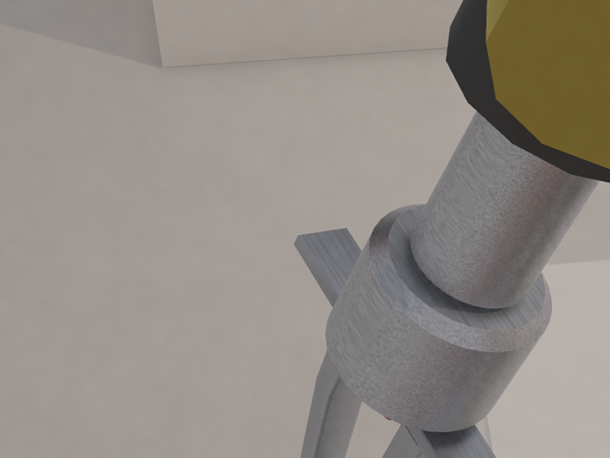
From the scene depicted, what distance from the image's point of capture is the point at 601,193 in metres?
1.959

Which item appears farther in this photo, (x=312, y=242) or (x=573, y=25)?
(x=312, y=242)

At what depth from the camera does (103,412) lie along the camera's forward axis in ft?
5.884

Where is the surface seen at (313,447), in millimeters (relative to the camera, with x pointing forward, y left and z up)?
(538, -3, -83)

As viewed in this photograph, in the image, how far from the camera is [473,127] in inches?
16.61

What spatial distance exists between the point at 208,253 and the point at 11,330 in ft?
0.918

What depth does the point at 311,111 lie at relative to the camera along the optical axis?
2.035 m

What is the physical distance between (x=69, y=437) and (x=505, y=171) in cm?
143.7

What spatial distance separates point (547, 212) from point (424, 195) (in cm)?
154.6

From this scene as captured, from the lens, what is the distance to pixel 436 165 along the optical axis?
1985 mm

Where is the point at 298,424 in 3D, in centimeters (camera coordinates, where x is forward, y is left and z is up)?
(178.4, 0.8, -24.6)

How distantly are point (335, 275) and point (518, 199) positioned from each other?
116mm

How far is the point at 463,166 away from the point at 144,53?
1708 mm

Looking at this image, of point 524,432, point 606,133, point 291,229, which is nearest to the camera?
point 606,133

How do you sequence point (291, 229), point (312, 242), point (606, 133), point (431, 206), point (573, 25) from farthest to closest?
point (291, 229) > point (312, 242) > point (431, 206) > point (606, 133) > point (573, 25)

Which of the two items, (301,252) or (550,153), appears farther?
(301,252)

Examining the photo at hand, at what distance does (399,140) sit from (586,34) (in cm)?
167.6

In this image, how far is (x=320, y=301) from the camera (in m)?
1.874

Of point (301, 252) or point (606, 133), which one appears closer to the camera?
point (606, 133)

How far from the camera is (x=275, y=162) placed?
1989 mm

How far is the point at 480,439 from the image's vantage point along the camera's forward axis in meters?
0.482

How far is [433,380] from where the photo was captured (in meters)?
0.452

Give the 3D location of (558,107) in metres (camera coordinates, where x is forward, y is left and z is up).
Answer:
(0.359, -0.065, 0.031)
